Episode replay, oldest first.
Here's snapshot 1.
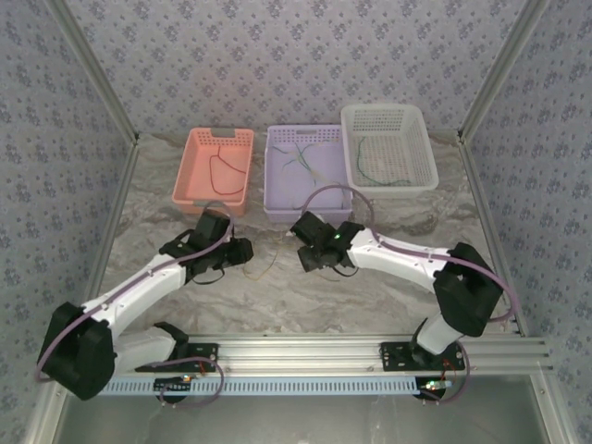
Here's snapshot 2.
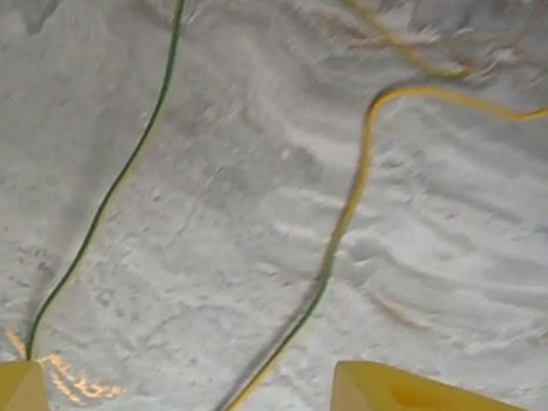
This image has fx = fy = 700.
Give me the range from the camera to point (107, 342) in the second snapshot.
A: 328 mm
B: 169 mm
B
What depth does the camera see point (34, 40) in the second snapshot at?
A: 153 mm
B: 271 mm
A
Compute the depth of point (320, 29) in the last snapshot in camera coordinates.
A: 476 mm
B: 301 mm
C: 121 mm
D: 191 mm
D
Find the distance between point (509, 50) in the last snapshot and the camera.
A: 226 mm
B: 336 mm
A
